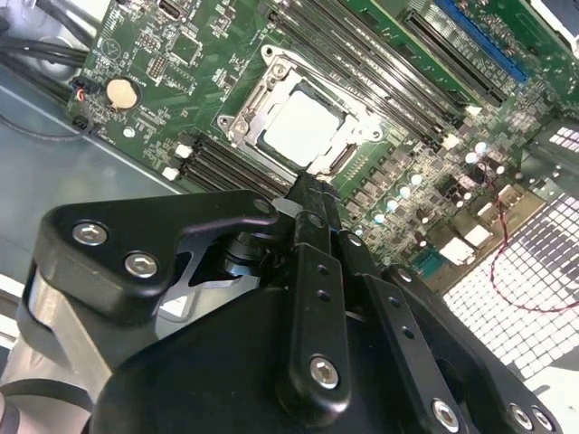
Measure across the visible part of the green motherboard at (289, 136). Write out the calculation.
Physical size: about 31.6 cm
Edge pixels: (99, 136), (534, 136)
Size in the image = 534 - 99 = 435 px
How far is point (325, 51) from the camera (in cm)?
23.1
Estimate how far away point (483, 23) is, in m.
0.20
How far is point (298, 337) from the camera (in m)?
0.07
